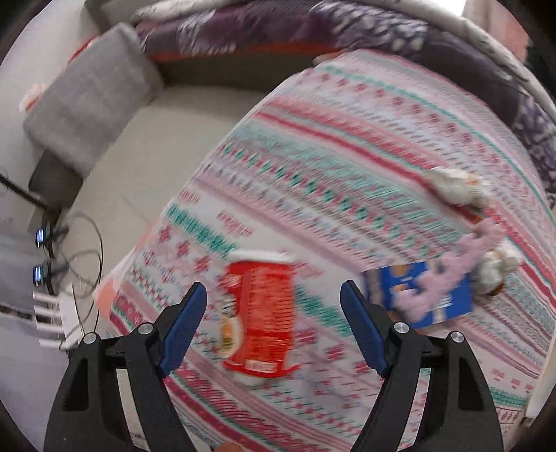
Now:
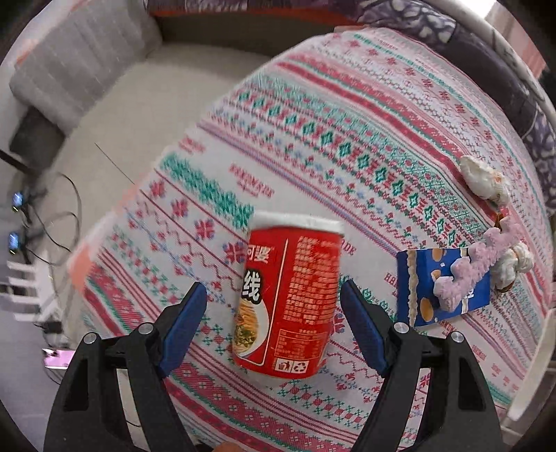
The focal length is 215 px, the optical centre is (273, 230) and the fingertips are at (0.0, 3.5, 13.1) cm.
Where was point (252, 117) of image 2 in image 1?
[235, 168]
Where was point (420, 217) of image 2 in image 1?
[386, 237]
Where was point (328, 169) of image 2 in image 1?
[296, 207]
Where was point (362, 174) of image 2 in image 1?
[328, 206]
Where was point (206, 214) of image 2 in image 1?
[203, 252]
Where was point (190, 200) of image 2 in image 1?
[190, 242]
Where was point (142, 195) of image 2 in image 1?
[154, 239]
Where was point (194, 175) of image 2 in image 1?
[191, 222]
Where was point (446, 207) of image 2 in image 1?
[416, 222]
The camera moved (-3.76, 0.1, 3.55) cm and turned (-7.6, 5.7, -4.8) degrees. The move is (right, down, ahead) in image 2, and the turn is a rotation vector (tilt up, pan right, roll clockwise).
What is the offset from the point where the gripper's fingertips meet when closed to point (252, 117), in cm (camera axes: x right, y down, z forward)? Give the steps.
Match in image 1: (235, 168)
Lens distortion: large, but it mostly cancels out here
Corrected for the turn = (235, 168) rotated by (7.6, -5.7, 4.8) degrees = (217, 130)
Parallax in x = 217 - 252 = -35 px
Pixels from centre = 217 - 273 = -56 px
Depth = (focal length · move right - pixels from centre · move ahead) / parallax = (215 · (-3.76) - (-56) · 3.55) / (-35) = (-808.4 - (-198.8)) / (-35) = -609.6 / (-35) = 17.4 cm
Right of the camera ≈ -1.9 cm
Down from the camera ≈ -10.2 cm
Offset = (right, down, depth) - fingertips = (-1.9, -10.2, 17.4) - (0.0, 3.5, 13.1) = (-1.9, -13.7, 4.3) cm
Is that point where the fingertips would close? no
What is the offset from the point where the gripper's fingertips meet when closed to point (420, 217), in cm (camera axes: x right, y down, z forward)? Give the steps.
Match in image 1: (386, 237)
Lens distortion: too large to triangulate
Depth by eye ≈ 14.6 cm
Right of the camera ≈ 12.0 cm
Down from the camera ≈ -1.1 cm
Offset = (right, down, depth) - fingertips = (12.0, -1.1, 14.6) - (0.0, 3.5, 13.1) = (12.0, -4.6, 1.5) cm
Is that point where the fingertips would close? no
